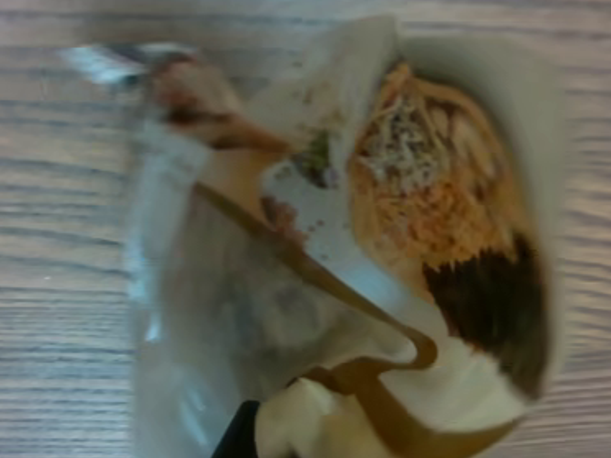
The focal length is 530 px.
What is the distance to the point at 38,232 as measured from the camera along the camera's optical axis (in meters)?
0.16

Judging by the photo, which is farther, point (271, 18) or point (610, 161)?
point (610, 161)

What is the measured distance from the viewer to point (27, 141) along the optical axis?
154mm

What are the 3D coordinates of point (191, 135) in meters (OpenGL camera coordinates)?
(-0.034, 0.028, -0.161)

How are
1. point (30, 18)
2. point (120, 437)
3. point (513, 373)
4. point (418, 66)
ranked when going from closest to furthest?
1. point (30, 18)
2. point (418, 66)
3. point (120, 437)
4. point (513, 373)

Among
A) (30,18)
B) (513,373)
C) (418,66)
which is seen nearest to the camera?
(30,18)

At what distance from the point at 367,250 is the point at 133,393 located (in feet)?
0.31

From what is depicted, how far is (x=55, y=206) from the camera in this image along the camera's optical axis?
0.530 ft

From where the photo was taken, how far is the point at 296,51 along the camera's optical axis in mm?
160

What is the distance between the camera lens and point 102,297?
0.568ft

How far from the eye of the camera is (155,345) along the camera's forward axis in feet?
0.58

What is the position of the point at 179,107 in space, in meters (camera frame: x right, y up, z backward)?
(-0.037, 0.036, -0.158)

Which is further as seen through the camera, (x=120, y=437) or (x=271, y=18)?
(x=120, y=437)

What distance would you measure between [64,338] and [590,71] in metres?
0.20

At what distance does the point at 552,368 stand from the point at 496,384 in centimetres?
2.6

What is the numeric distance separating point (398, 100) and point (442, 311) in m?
0.08

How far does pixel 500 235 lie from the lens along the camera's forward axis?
0.19m

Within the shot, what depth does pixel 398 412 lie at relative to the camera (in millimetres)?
205

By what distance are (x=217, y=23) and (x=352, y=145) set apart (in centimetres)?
5.4

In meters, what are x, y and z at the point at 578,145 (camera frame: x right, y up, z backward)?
(0.096, 0.029, -0.187)

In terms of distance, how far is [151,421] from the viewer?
187 millimetres

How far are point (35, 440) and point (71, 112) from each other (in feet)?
0.38

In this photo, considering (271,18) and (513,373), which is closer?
(271,18)
